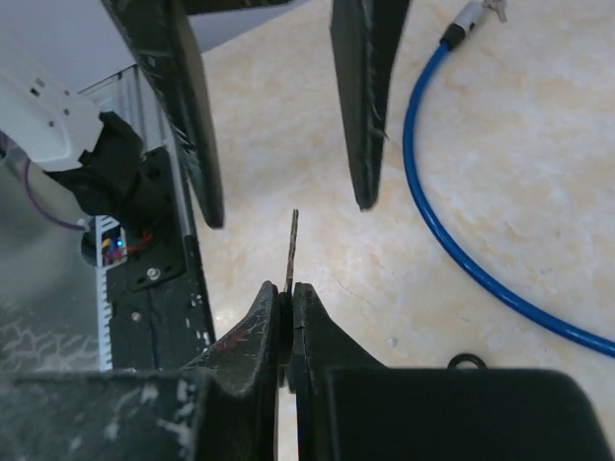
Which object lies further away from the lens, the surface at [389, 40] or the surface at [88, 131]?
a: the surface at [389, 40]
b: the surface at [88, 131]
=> b
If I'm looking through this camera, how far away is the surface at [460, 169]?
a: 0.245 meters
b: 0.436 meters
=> b
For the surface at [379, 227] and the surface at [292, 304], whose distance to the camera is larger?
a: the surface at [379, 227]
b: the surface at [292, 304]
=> a
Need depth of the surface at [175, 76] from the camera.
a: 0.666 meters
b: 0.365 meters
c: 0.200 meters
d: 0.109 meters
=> d
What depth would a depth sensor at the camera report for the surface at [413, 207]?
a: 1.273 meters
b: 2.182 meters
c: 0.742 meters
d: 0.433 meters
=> d
